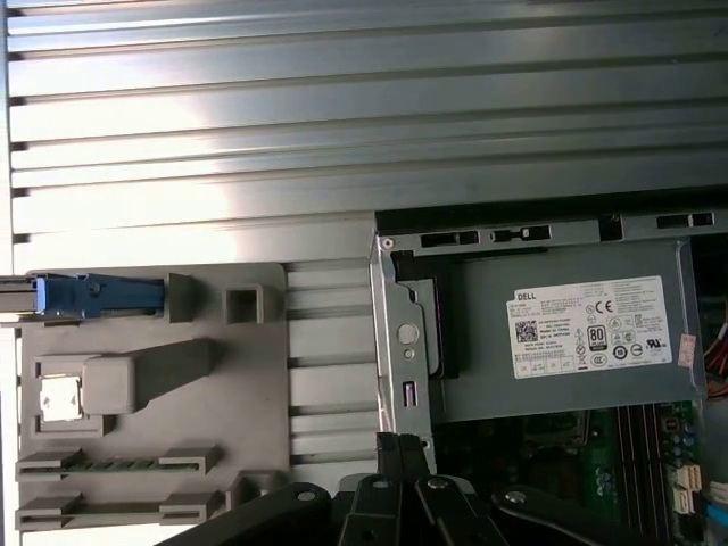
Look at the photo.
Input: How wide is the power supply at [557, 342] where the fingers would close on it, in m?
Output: 0.078 m.
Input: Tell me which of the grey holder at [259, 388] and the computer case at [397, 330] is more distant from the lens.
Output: The grey holder.
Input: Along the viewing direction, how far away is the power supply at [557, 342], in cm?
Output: 21.7 cm.
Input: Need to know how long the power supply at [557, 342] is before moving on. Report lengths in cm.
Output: 12.0 cm.
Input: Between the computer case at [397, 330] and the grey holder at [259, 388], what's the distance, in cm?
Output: 20.3 cm.
